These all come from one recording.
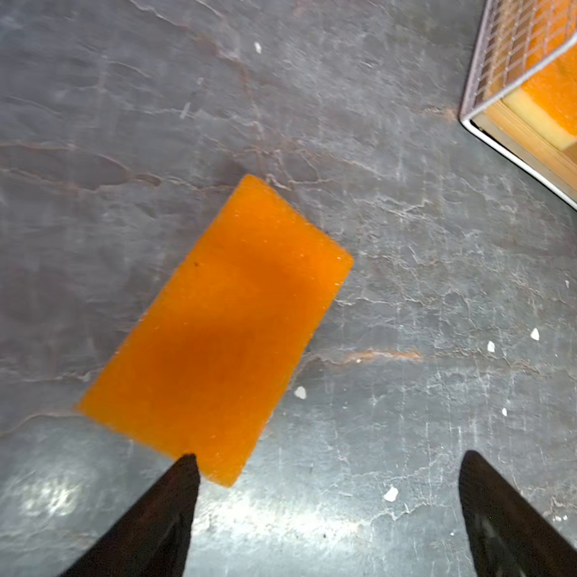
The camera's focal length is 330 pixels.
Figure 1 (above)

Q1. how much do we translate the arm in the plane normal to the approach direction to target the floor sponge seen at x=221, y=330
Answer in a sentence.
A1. 1.8 inches to the left and 0.3 inches up should do it.

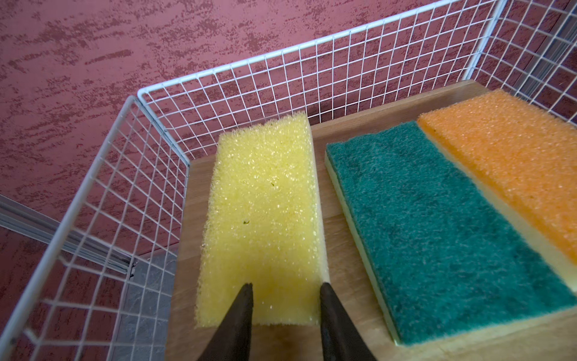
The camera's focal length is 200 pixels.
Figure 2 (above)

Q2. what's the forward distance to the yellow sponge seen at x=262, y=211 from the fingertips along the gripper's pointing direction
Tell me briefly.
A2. The yellow sponge seen at x=262, y=211 is 1.3 inches ahead.

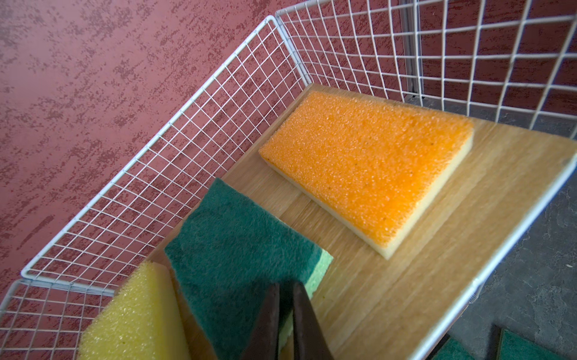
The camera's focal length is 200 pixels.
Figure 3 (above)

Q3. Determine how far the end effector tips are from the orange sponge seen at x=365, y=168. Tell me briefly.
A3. 2.8 inches.

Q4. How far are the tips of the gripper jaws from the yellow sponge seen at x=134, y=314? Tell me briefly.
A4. I estimate 4.6 inches.

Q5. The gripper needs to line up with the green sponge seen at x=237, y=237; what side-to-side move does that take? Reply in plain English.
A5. Roughly 1.1 inches to the left for the green sponge seen at x=237, y=237.

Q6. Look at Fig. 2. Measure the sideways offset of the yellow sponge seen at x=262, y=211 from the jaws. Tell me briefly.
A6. Should be 0.5 inches to the left.

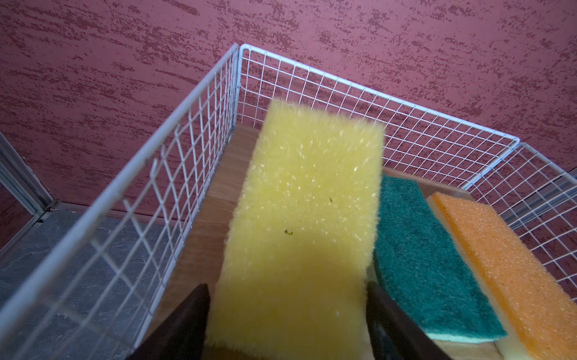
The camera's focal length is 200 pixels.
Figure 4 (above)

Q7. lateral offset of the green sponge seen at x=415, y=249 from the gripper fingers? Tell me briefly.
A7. Something like 3.4 inches to the right.

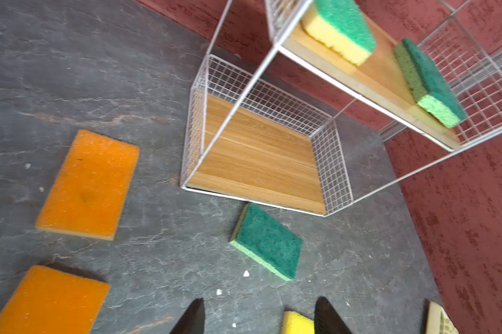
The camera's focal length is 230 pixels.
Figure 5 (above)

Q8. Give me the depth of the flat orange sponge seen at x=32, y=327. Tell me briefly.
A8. The depth is 7.6 inches.

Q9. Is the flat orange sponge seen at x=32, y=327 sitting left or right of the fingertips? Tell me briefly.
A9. Should be left.

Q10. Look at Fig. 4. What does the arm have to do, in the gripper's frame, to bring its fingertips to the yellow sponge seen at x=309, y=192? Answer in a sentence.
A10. I'd say 0.5 inches to the right, 1.6 inches up and 0.8 inches forward.

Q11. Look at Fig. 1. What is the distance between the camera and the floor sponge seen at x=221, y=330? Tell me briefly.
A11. I'd say 5.6 inches.

